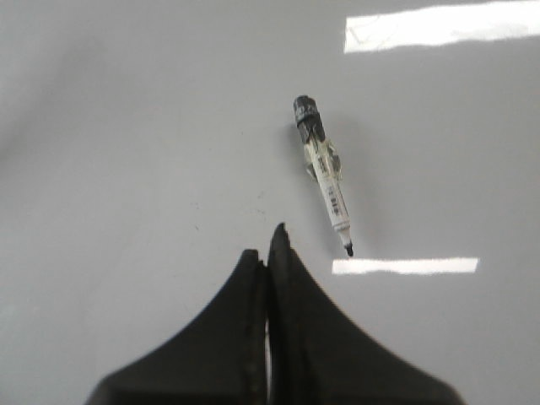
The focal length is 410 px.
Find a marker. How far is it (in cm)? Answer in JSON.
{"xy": [323, 164], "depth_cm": 33.6}
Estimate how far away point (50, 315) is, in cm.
34.6
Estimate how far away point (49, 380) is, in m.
0.333
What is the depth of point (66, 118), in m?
0.393
